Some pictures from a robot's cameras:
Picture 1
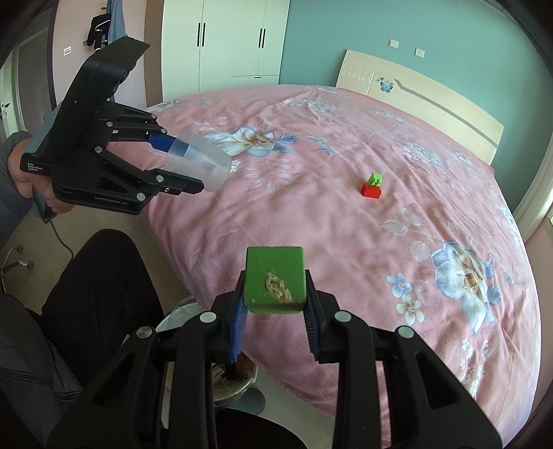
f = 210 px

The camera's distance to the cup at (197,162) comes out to 17.7 centimetres.
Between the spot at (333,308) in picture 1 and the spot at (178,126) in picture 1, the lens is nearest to the spot at (333,308) in picture 1.
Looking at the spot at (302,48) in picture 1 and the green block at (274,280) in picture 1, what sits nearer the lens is the green block at (274,280) in picture 1.
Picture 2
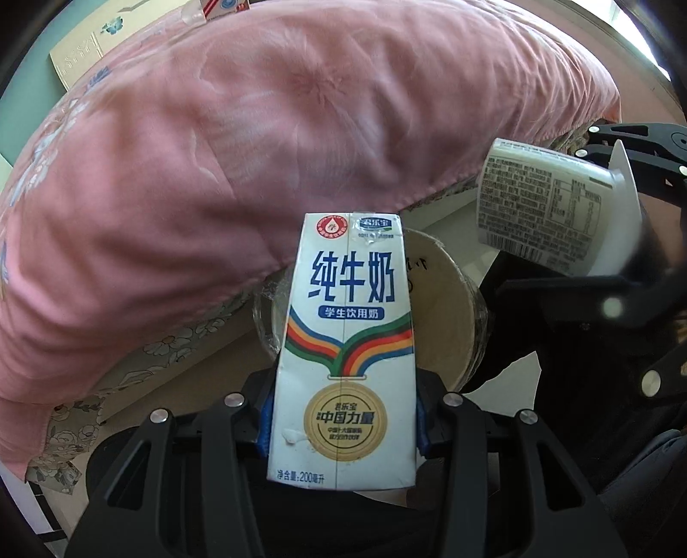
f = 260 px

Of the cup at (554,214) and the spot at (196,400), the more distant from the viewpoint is the spot at (196,400).
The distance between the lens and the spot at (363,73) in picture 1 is 157.3 centimetres.
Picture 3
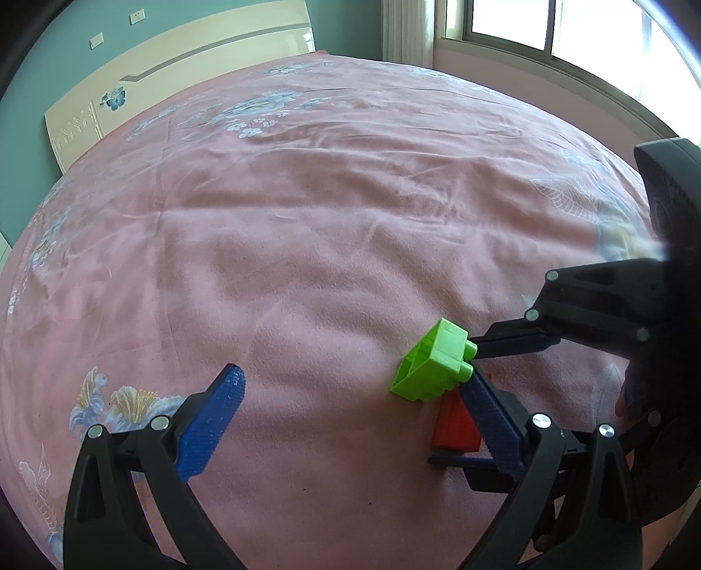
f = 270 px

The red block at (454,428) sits 10.1 centimetres from the camera.
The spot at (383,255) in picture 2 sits 10.9 centimetres from the camera.
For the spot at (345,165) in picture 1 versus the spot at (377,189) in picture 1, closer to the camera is the spot at (377,189) in picture 1.
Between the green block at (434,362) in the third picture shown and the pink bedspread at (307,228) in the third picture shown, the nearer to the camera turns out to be the green block.
